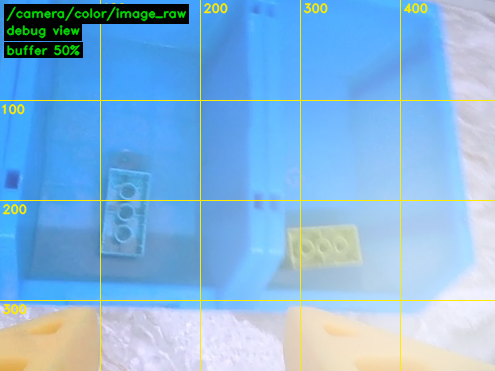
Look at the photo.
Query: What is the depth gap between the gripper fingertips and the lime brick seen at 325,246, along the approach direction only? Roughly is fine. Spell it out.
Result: twenty-four centimetres
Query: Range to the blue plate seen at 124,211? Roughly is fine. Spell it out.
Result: thirty-five centimetres
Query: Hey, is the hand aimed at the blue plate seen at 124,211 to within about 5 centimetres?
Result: no
